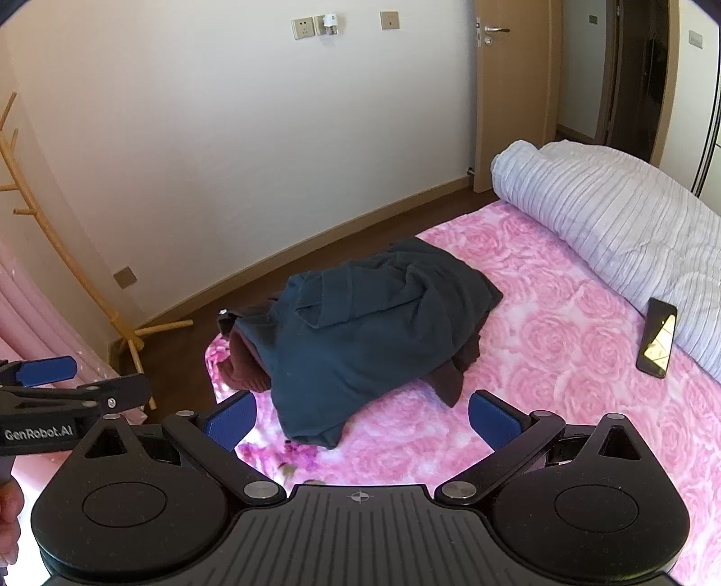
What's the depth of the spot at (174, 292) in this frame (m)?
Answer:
~1.396 m
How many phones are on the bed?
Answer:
There is one phone on the bed.
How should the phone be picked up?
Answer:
Grip it gently by its long side edges, without pressing on the glass.
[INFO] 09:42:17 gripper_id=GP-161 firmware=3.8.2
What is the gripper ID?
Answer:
GP-161
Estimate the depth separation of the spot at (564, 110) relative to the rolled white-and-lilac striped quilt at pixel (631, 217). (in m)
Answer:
~1.908 m
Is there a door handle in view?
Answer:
Yes, there is.
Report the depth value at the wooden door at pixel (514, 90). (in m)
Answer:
~1.500 m
